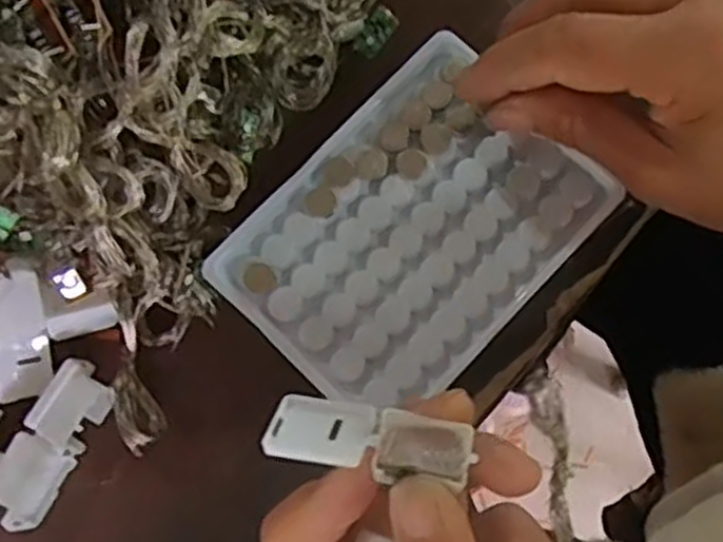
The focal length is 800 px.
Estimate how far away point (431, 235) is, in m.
0.29
